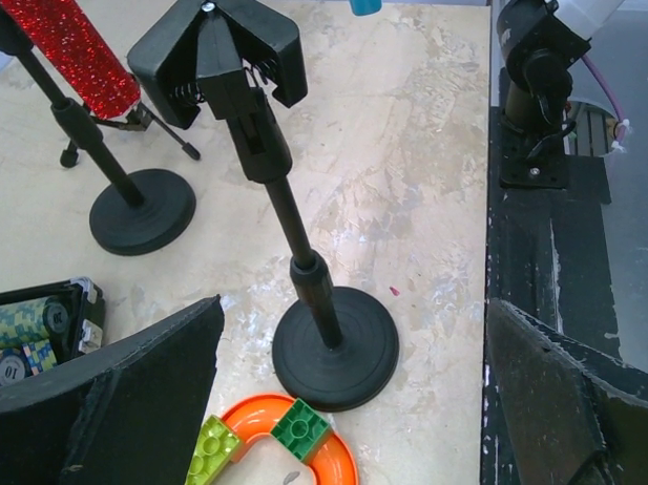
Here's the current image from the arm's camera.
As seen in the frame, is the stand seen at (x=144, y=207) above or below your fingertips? above
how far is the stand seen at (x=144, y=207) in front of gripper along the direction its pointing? 260mm
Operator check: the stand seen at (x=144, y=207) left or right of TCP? left
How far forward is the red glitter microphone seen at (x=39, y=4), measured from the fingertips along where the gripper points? 218mm
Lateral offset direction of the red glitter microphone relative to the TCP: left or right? left
